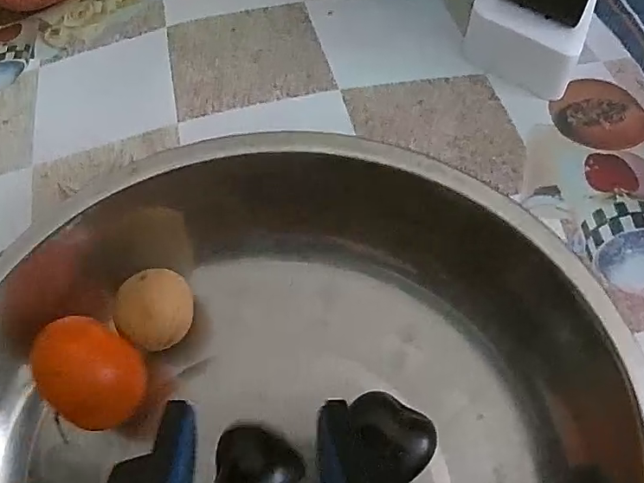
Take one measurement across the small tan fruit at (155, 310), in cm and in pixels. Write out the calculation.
Physical size ≈ 2.5 cm
Edges: (131, 276), (179, 343)
Size in the image = sqrt((179 - 131)^2 + (343 - 276)^2) = 82 px
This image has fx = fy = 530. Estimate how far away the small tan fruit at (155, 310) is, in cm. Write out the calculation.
Distance = focal length * physical size / size in the image = 530 * 2.5 / 82 = 16.2 cm
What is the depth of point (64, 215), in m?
0.160
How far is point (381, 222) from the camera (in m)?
0.162
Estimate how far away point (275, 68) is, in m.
0.209
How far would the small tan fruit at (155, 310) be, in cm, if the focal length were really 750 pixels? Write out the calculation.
Distance = focal length * physical size / size in the image = 750 * 2.5 / 82 = 22.9 cm
